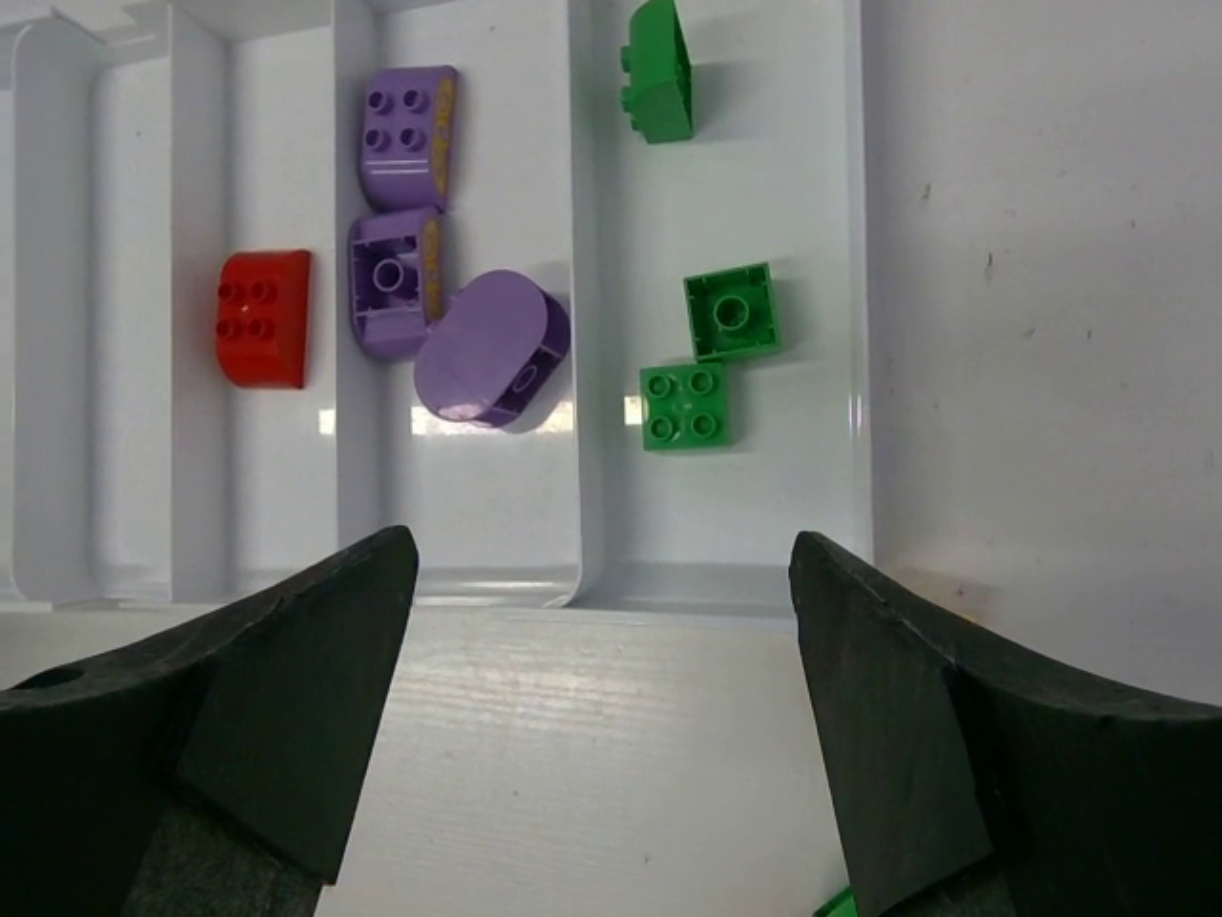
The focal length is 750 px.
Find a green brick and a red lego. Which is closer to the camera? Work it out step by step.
Green brick: at (680, 396), depth ≈ 28.3 cm
Red lego: at (264, 285), depth ≈ 31.8 cm
Compare the depths: 28.3 < 31.8
Answer: green brick
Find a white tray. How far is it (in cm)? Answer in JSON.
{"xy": [180, 138], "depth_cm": 33.0}
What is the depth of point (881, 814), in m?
0.095
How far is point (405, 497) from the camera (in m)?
0.326
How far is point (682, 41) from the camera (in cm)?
27.9
